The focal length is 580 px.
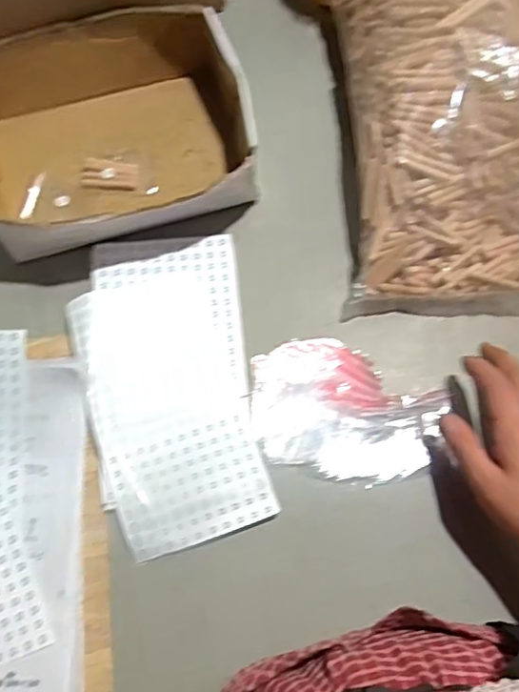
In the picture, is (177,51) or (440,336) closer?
(440,336)

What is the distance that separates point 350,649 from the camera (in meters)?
0.356

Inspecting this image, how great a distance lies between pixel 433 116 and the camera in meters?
0.513

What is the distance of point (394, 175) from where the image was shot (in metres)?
0.513

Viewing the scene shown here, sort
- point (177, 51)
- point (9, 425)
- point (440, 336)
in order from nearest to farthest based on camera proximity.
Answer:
point (9, 425)
point (440, 336)
point (177, 51)

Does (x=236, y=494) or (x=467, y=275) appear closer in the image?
(x=236, y=494)

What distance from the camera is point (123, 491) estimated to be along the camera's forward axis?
1.529 feet

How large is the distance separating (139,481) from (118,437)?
1.59 inches

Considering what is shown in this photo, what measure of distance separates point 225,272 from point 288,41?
0.923ft

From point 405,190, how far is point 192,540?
34.1cm

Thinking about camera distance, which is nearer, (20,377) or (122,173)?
(20,377)

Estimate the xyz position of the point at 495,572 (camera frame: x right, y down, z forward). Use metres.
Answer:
(0.203, 0.195, 0.466)

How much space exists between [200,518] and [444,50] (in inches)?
17.31

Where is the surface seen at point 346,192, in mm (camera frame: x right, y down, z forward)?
(86, -146, 593)

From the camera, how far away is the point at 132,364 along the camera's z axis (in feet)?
1.644

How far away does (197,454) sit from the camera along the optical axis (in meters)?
0.476

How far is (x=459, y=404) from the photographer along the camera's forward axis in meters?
0.506

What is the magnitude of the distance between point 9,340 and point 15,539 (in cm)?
16.4

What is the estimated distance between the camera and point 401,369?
54.4 centimetres

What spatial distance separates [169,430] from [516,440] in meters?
0.274

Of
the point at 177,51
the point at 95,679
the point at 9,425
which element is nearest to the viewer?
the point at 95,679

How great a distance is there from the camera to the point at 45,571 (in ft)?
1.465

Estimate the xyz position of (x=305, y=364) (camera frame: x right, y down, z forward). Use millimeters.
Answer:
(40, 19, 507)
